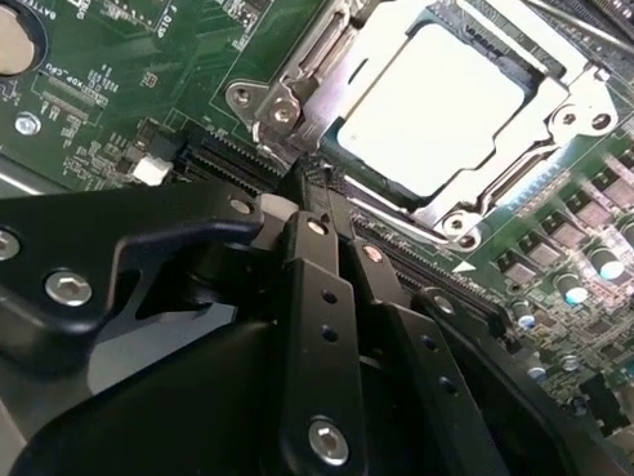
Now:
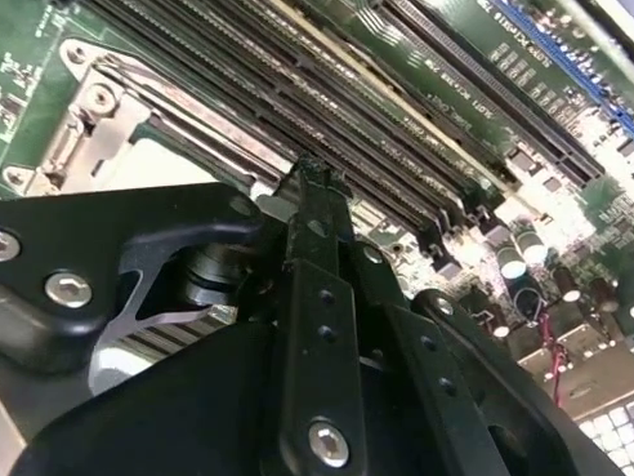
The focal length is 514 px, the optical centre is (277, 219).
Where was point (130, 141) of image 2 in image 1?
[408, 31]
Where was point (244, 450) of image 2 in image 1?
on the gripper
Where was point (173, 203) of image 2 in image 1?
on the gripper
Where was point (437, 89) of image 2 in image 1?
out of view
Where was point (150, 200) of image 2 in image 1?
on the gripper
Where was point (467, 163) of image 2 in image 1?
out of view
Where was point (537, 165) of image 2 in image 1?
out of view
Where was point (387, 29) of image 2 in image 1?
out of view
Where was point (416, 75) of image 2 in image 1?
out of view
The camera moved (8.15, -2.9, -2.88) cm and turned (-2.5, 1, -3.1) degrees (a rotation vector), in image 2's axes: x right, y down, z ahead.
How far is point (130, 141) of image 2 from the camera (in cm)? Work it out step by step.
Match in image 1: (408, 31)
Lens distortion: small
With the camera's turn undone = (408, 31) rotated by (2.5, -1, 3.1) degrees = (411, 13)
Shift in x = 411 - 130 = 281 px
Pixels from centre = 411 - 277 = 134 px
Depth = (focal length * move right - pixels from centre * move ahead) / shift = (514 * 8.15 - 134 * (-2.88)) / 281 = (4189.1 - (-385.92)) / 281 = 4575.02 / 281 = 16.3 cm
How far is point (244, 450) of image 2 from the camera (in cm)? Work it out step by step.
Match in image 1: it moves with the camera, so can't triangulate
Depth ≈ 6.4 cm
